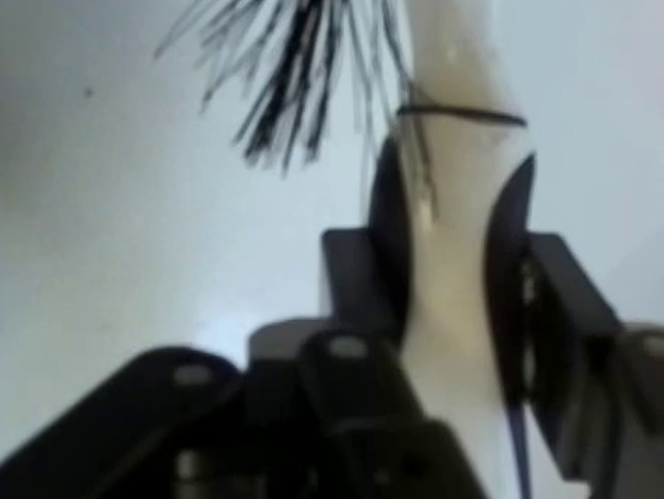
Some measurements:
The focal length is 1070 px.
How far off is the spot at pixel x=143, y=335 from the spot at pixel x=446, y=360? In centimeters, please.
Approximately 6.3 cm.
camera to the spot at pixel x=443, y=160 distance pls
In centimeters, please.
Looks like 16.1 cm.
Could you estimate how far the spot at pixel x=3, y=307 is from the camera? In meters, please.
Approximately 0.177 m.
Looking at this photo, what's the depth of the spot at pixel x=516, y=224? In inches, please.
The depth is 6.5 in.
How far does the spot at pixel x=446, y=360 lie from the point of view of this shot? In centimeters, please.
I'd estimate 15.8 cm.
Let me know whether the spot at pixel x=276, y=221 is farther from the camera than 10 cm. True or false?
True
